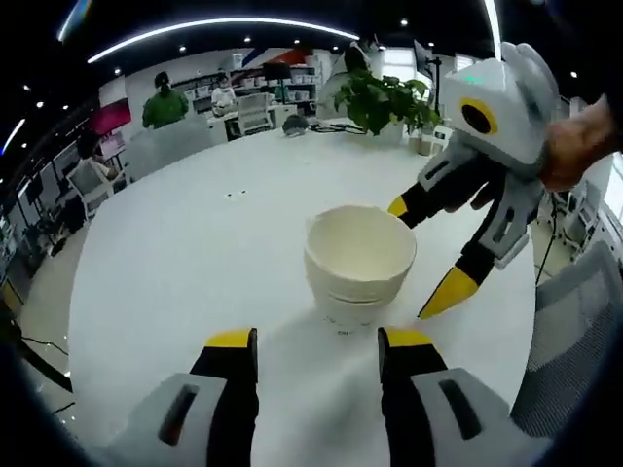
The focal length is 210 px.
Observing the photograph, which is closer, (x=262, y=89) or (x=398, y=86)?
(x=398, y=86)

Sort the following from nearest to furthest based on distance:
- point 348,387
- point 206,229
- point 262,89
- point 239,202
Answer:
1. point 348,387
2. point 206,229
3. point 239,202
4. point 262,89

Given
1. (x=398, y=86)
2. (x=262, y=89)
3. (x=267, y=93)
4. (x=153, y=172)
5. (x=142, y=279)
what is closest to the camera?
(x=142, y=279)

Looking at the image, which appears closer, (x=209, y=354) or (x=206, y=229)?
(x=209, y=354)

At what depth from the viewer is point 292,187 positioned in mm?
439

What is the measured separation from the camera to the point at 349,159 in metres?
0.577

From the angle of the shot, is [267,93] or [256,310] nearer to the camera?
[256,310]

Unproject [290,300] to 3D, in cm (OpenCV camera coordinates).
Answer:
(-2.9, 7.6, 22.6)

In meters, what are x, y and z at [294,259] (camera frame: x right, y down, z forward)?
(-0.030, 0.034, 0.276)

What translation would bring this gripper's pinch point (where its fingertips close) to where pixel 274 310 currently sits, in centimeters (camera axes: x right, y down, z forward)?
(-4.4, 3.5, 9.0)

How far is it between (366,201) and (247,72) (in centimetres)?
533.1

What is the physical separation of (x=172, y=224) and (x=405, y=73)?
6.185 metres

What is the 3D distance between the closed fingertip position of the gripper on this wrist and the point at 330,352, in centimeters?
8.5

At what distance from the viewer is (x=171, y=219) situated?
1.203ft

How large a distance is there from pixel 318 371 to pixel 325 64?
650.5 cm

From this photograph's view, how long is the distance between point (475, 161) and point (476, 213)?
32.6cm

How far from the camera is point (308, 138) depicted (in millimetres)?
793

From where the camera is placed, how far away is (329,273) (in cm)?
11.1

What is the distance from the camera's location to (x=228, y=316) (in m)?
0.206

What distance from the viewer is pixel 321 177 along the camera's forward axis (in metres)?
0.476

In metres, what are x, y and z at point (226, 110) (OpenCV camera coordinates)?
(-1.535, -2.100, 2.817)

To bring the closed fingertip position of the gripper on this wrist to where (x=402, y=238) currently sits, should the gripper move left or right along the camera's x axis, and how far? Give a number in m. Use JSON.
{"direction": "right", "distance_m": 0.063}

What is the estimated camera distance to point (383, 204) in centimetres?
37.8

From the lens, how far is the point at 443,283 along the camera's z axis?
0.401 ft

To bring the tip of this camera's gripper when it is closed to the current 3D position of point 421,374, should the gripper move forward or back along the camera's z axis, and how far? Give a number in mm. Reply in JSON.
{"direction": "back", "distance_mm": 69}

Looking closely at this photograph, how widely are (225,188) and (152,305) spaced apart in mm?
329

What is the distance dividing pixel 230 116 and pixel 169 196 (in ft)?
8.131
